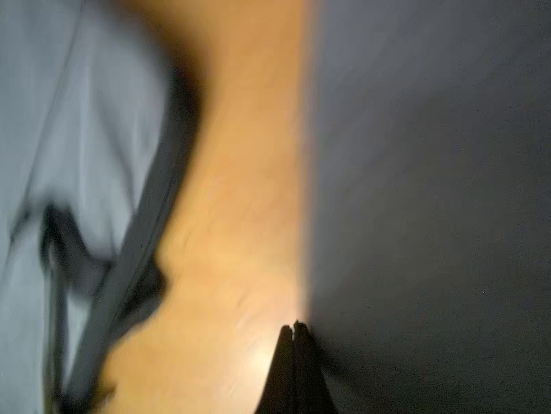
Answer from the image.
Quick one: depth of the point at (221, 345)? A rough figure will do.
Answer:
Somewhere near 136 mm.
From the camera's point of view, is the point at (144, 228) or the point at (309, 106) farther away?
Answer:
The point at (144, 228) is the more distant one.
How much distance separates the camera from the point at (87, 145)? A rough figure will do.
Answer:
142 mm from the camera.
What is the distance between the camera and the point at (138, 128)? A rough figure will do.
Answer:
131 mm, roughly.
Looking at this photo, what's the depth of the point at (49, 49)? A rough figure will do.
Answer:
It's about 150 mm away.
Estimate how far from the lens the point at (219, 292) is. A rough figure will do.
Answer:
Around 134 mm.
